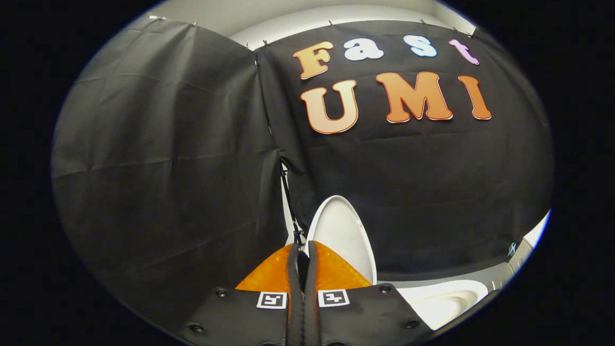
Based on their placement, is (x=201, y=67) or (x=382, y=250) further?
(x=382, y=250)

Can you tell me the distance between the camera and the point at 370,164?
90.0 centimetres

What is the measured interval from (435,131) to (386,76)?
0.425 meters

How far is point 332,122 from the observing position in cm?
93.7

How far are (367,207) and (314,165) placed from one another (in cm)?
44.0

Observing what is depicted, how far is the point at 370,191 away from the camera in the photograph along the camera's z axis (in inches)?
36.78

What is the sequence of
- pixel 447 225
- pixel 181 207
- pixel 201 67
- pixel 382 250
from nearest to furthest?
pixel 181 207
pixel 201 67
pixel 447 225
pixel 382 250

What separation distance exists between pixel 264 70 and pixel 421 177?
1302mm

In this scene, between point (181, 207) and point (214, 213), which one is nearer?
point (181, 207)

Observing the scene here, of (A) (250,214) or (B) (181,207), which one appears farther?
(A) (250,214)

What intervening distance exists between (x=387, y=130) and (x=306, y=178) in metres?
0.621

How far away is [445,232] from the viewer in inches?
29.45

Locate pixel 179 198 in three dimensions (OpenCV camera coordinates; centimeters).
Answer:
(-46.3, 10.6, 50.0)

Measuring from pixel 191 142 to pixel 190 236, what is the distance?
16.56 inches

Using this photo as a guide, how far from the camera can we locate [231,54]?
0.803 meters

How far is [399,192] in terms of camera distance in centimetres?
85.3

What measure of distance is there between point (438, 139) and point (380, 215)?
1.929ft

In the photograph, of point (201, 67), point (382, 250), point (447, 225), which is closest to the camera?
point (201, 67)

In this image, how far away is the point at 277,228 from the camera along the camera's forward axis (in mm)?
986

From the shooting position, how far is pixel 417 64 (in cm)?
64.5

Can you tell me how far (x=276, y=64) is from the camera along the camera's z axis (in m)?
1.018

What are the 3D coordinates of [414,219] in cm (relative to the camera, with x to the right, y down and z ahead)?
(61.4, 30.0, 83.6)

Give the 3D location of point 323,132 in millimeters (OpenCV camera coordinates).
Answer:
(91, -270, 981)
